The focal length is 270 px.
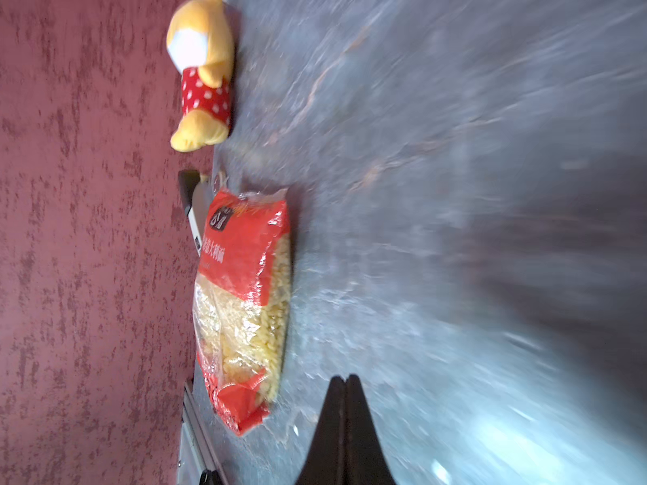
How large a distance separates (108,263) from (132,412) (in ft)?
0.860

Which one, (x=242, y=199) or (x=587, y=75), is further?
(x=242, y=199)

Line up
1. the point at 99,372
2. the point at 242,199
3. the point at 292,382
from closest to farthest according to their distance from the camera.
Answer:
the point at 292,382, the point at 242,199, the point at 99,372

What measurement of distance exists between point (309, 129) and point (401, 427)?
22.5 cm

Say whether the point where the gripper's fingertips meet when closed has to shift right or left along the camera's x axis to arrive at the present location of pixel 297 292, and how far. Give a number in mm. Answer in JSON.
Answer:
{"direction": "left", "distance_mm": 29}

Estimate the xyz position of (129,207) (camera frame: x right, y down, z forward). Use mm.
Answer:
(-330, -57, 488)

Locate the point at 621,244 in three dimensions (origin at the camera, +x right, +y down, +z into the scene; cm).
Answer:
(10.3, 0.1, 8.8)

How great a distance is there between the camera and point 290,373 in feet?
0.842

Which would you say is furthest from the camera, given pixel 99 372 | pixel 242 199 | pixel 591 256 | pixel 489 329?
pixel 99 372

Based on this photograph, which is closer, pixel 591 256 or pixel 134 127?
pixel 591 256

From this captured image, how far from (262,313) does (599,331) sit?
218 millimetres

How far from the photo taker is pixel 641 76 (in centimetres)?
8.4

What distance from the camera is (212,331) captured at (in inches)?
11.55

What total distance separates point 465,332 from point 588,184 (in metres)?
0.075

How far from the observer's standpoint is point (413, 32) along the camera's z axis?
0.527ft

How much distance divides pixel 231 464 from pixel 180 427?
297 mm

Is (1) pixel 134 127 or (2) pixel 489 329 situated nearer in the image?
(2) pixel 489 329

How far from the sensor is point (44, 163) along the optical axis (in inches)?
16.63

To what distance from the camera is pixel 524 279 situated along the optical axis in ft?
0.361

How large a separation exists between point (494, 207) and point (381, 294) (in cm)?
8.1

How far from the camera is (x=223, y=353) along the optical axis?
283 mm

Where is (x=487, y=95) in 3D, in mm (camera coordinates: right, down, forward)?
(79, -67, 125)

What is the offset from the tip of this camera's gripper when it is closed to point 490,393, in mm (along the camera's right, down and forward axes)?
(70, 15, 23)

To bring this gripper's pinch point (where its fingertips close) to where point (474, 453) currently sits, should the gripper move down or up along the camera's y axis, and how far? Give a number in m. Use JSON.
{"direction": "down", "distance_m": 0.043}

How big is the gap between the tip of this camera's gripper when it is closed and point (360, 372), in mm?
98

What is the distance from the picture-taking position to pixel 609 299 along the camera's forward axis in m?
0.090

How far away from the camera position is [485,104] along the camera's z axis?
12.5 cm
